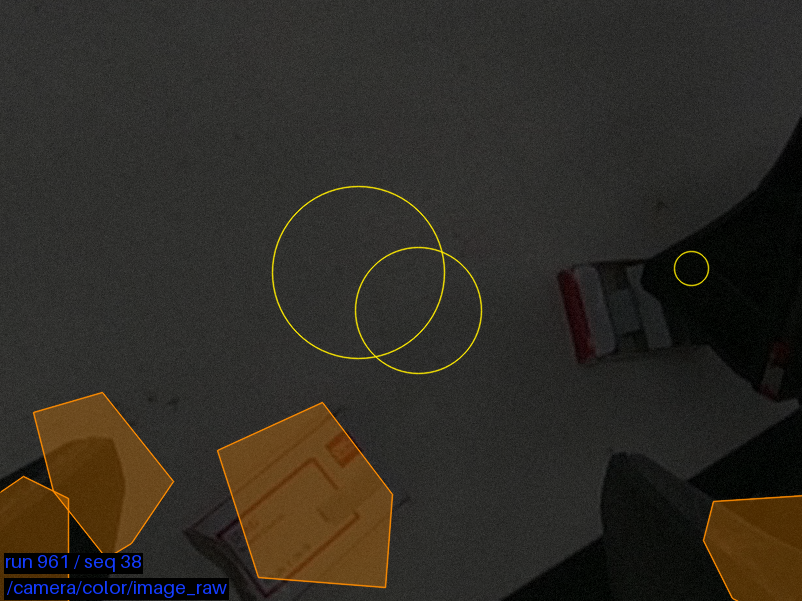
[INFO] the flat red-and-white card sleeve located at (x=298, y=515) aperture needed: 4.0 cm.
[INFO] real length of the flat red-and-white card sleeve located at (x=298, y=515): 6.2 cm.
